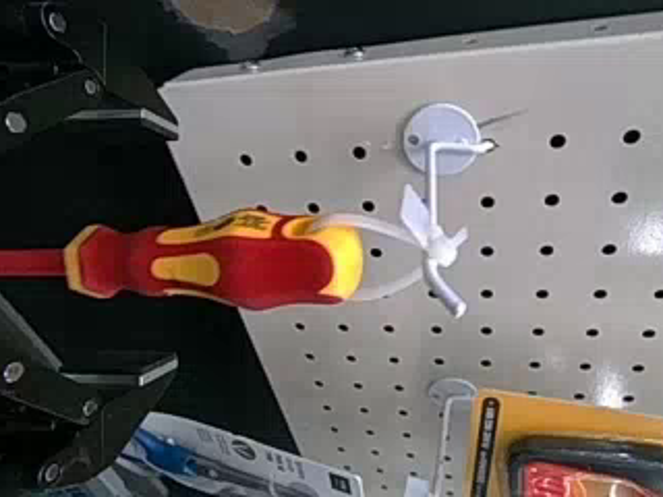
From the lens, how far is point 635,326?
23.1 cm

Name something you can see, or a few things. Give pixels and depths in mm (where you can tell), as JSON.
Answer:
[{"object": "screwdriver", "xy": [284, 266], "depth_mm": 134}, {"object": "pegboard", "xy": [572, 108], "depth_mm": 175}, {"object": "hook", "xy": [434, 187]}]

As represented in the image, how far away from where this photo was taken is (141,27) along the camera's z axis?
23.6cm

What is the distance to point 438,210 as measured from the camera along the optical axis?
21.8 cm

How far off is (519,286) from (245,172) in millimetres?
156

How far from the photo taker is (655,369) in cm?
24.5

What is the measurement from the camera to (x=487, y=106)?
0.183m

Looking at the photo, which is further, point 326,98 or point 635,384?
point 635,384

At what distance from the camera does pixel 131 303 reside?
38.8 cm

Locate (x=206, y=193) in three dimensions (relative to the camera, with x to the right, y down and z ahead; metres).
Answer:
(-0.067, -0.030, 0.248)

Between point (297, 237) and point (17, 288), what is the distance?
1.268ft

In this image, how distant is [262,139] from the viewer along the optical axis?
0.219 m

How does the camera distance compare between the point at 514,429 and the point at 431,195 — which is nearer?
the point at 431,195

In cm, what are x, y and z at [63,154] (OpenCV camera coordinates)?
(-17.3, -6.1, 30.5)

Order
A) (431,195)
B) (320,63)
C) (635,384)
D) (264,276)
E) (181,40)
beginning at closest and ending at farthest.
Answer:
1. (264,276)
2. (431,195)
3. (320,63)
4. (181,40)
5. (635,384)

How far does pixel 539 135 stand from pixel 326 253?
11.7 cm

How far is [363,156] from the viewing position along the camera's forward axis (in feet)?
0.697

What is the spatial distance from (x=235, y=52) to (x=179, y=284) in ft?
0.450
